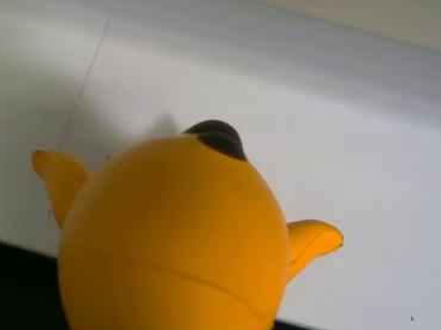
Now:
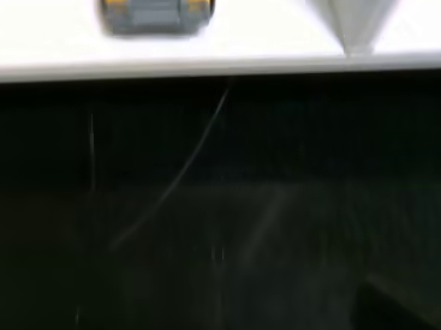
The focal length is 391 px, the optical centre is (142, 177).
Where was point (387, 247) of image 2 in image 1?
out of view
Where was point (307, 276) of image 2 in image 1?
out of view
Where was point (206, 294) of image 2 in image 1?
out of view
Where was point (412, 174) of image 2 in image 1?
out of view
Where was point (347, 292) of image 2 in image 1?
out of view
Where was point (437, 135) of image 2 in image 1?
out of view
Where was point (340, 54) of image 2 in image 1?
out of view
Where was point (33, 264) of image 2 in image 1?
out of view
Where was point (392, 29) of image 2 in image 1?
out of view
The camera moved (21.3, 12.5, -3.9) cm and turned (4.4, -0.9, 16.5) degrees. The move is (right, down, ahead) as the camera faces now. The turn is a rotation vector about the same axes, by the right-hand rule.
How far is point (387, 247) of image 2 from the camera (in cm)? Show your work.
In image 1: out of view, so can't triangulate
Depth ~ 25.4 cm
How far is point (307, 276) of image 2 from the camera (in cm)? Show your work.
In image 1: out of view, so can't triangulate
Depth ~ 24.9 cm
